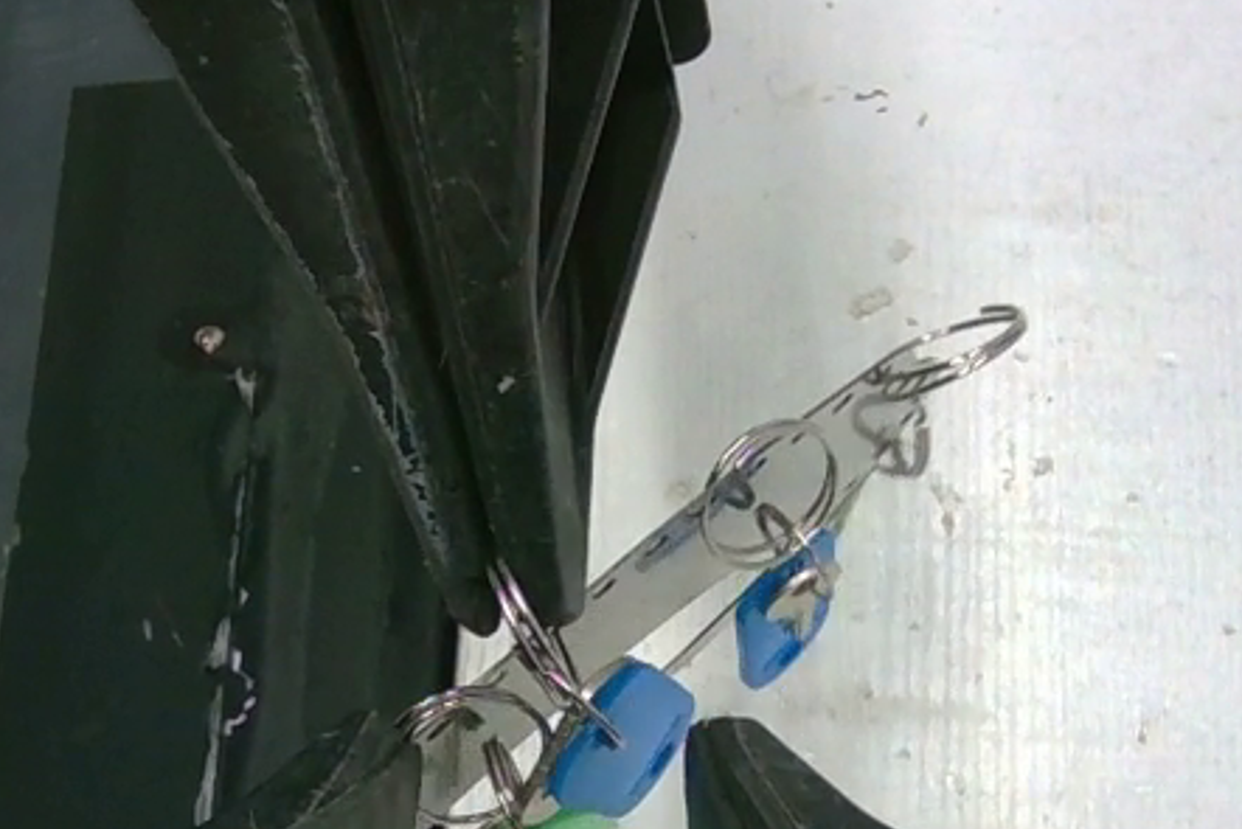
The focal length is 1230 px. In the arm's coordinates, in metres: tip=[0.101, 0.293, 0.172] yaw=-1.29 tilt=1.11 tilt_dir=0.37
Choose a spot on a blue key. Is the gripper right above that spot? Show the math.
Blue key: pixel (599, 779)
Going straight down, the gripper lands at: (568, 755)
Error right in the image ~ 0.003 m
Error up in the image ~ -0.003 m
Image right, in the arm's axes = (cos(yaw), sin(yaw)) = (cos(-1.29), sin(-1.29)) = (0.277, -0.961)
Image up, in the arm's axes = (-sin(yaw), cos(yaw)) = (0.961, 0.277)
Move = error right * image right + error up * image up = 0.003 * (0.277, -0.961) + (-0.003) * (0.961, 0.277) = (-0.002, -0.004) m
New position = tip + move = (0.101, 0.293) + (-0.002, -0.004) = (0.099, 0.289) m
Length of the move = sqrt((-0.002)**2 + (-0.004)**2) = 0.004 m
Lined up (within 0.02 m)? 0.004 < 0.02, so yes
